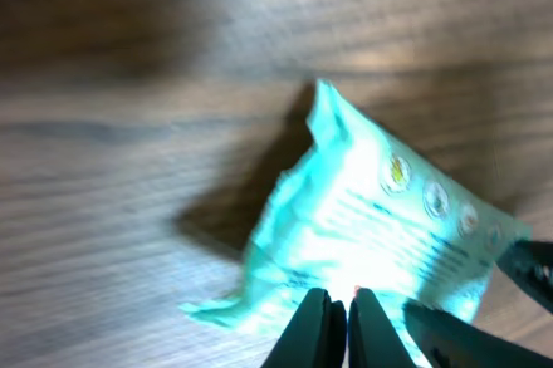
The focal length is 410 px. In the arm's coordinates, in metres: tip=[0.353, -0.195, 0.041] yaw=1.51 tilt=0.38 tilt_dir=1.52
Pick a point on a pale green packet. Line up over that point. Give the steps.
Pale green packet: pixel (375, 225)
Where the gripper would land: (297, 248)
Gap right in the picture ≈ 0.025 m
Gap up in the picture ≈ 0.003 m
Picture right, in the arm's axes = (cos(yaw), sin(yaw)) = (cos(1.51), sin(1.51)) = (0.061, 0.998)
Picture up, in the arm's axes = (-sin(yaw), cos(yaw)) = (-0.998, 0.061)
Move = gap right * picture right + gap up * picture up = 0.025 * (0.061, 0.998) + 0.003 * (-0.998, 0.061) = (-0.001, 0.025) m
New position = tip + move = (0.353, -0.195) + (-0.001, 0.025) = (0.352, -0.170) m
Distance to move = sqrt((-0.001)^2 + 0.025^2) = 0.025 m
Lined up already (within 0.02 m)? 0.025 >= 0.02, so no
